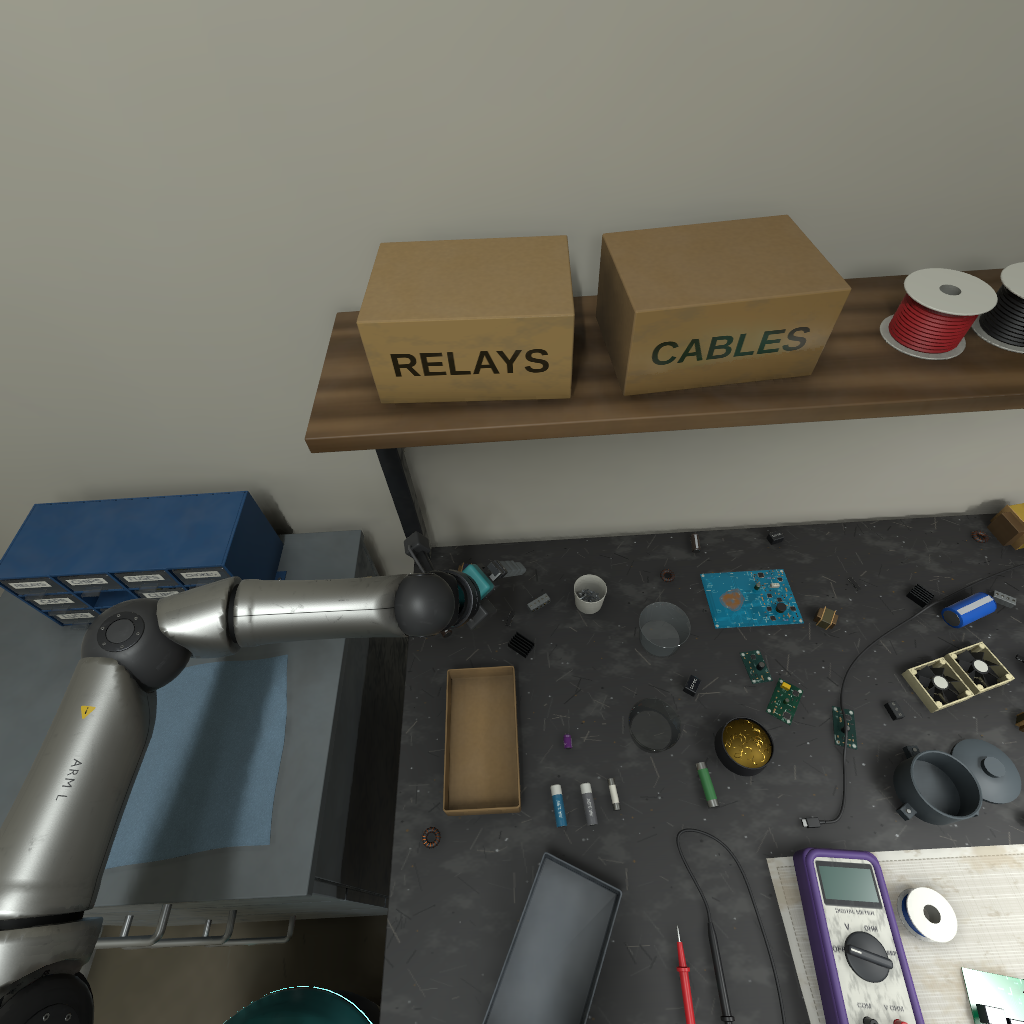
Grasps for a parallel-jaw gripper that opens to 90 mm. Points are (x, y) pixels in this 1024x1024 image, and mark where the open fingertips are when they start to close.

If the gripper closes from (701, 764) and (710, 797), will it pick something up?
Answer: No

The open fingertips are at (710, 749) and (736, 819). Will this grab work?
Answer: No

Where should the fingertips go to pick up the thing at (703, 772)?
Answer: [[696, 750], [717, 821]]

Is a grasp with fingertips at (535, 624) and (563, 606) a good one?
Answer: No

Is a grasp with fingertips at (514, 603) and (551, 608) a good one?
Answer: No

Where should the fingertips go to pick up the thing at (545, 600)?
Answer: [[525, 613], [551, 593]]

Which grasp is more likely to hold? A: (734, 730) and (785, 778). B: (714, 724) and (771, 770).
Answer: B

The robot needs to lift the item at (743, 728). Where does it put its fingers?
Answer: [[717, 721], [769, 775]]

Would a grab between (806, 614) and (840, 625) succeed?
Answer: Yes

